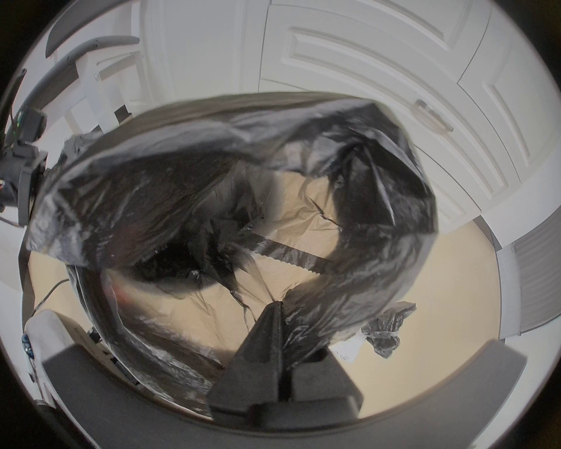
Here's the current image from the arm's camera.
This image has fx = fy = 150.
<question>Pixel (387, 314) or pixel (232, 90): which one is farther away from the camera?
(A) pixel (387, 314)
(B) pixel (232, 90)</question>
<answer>B</answer>
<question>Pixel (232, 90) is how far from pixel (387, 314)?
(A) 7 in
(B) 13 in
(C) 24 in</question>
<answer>C</answer>
